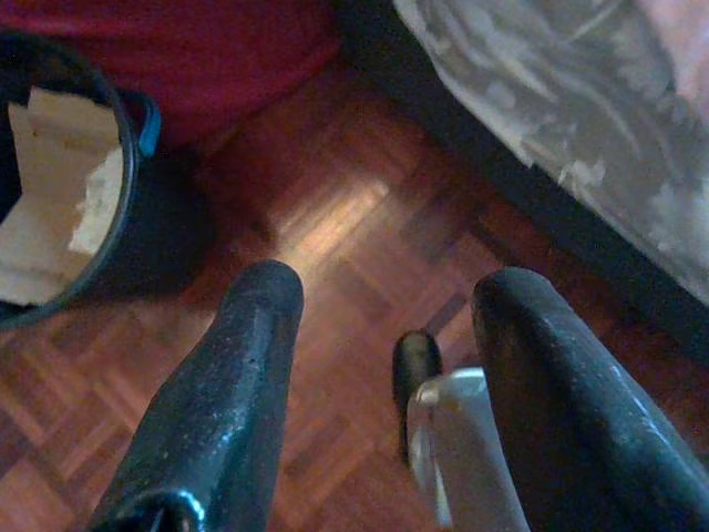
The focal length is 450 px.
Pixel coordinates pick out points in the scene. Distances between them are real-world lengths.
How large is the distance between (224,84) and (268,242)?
229 mm

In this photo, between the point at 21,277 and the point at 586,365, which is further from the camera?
the point at 21,277

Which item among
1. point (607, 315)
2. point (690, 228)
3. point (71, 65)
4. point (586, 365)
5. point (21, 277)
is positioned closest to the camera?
point (586, 365)

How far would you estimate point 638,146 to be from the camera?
1.174 feet

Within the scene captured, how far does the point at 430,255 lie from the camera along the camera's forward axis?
0.656m

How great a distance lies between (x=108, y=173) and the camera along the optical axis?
52.9cm

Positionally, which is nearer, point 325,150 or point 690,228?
point 690,228

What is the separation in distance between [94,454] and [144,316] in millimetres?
228

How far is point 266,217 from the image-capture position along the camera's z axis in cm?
68.9

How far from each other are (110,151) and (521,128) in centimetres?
46.3

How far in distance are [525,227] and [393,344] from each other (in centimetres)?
25.4

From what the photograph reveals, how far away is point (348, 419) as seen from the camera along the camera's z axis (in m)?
0.656

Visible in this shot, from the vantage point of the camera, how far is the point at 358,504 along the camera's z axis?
0.648 meters

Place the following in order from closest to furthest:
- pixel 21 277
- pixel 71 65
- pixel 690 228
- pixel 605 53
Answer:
pixel 605 53
pixel 690 228
pixel 71 65
pixel 21 277

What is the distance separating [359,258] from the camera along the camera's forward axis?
26.32 inches

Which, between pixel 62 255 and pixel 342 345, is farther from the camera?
pixel 342 345

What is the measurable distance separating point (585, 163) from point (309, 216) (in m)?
0.388

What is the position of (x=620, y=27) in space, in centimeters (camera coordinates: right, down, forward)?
(17.3, -15.8, 28.9)

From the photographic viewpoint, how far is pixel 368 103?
67.4cm

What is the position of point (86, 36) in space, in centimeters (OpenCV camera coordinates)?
(-26.7, -23.1, 44.2)

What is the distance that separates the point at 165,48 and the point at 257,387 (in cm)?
54.1

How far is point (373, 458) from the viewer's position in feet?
2.127

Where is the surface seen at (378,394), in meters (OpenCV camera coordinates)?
(0.032, 0.183, 0.654)
